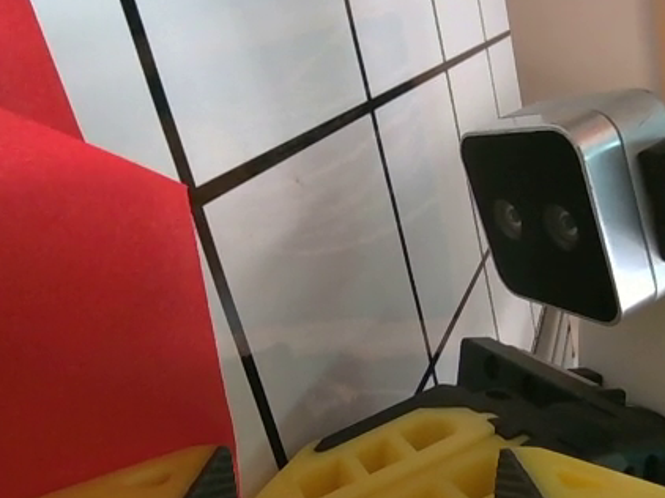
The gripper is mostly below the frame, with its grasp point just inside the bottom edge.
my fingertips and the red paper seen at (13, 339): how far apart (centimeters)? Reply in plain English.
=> The separation between the fingertips and the red paper seen at (13, 339) measures 5 centimeters.
